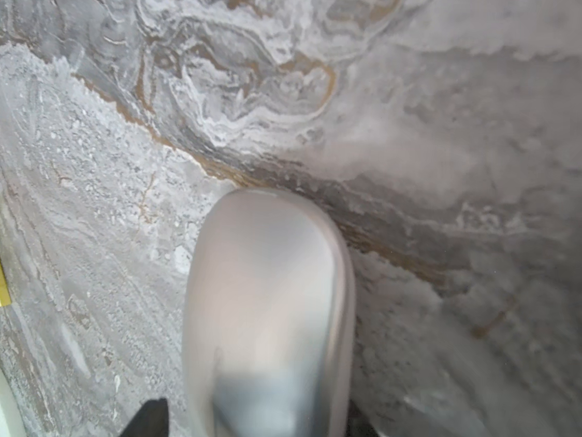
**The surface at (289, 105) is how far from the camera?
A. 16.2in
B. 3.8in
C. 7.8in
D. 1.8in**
B.

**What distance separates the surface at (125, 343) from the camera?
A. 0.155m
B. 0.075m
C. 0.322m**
A.

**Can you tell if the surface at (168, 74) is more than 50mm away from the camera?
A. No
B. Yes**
B.

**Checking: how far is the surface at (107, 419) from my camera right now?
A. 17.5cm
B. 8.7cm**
A.

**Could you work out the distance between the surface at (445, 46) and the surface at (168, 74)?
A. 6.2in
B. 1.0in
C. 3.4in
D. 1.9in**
C.

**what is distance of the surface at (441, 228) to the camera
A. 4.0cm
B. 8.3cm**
B.

